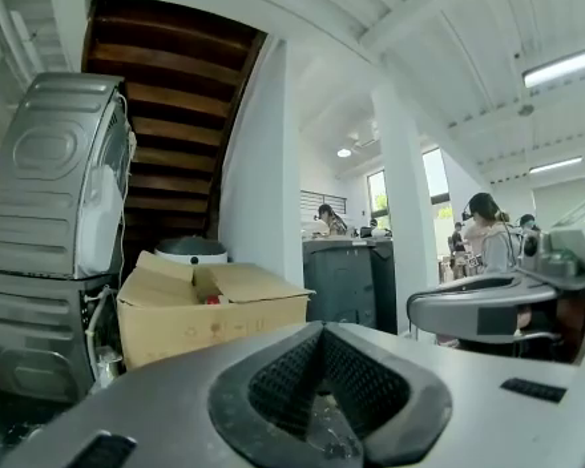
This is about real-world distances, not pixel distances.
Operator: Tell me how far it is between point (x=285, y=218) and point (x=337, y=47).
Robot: around 1257 mm
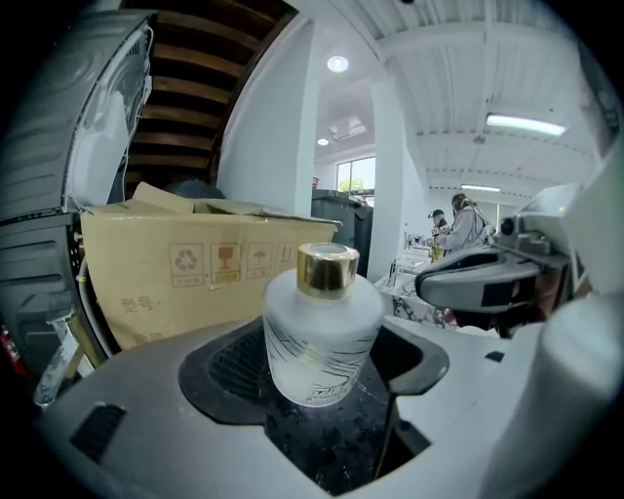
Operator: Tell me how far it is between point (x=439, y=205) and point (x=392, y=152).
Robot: around 5263 mm
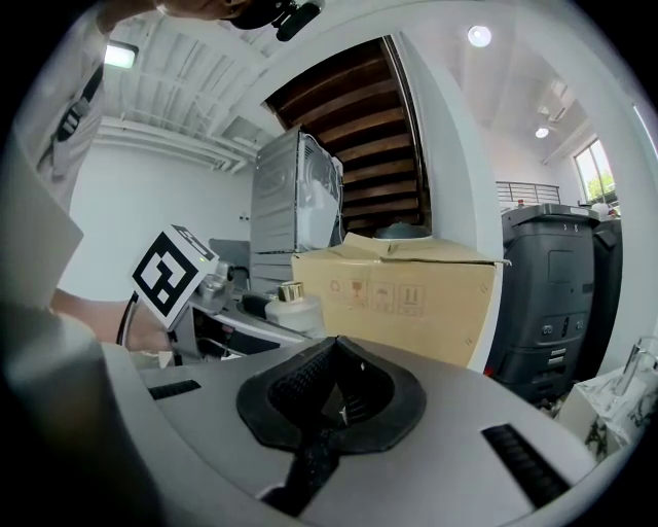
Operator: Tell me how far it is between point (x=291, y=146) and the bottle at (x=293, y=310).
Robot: around 1062 mm
